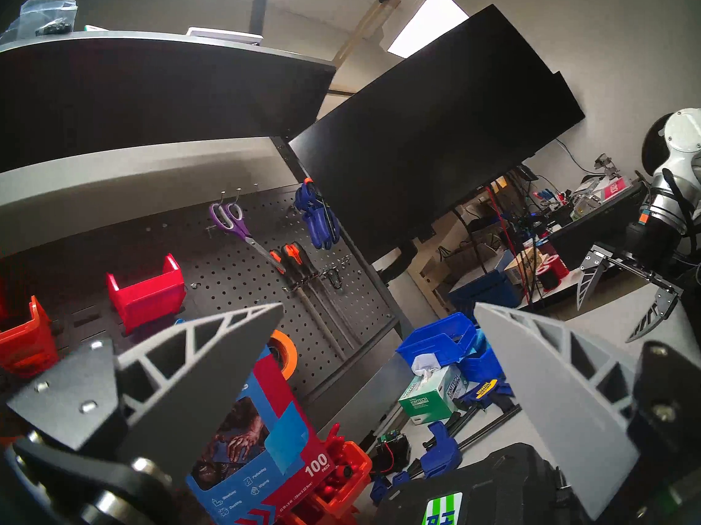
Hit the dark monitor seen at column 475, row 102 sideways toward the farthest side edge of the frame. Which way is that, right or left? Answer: left
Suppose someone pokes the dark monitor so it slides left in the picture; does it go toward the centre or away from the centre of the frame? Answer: toward the centre
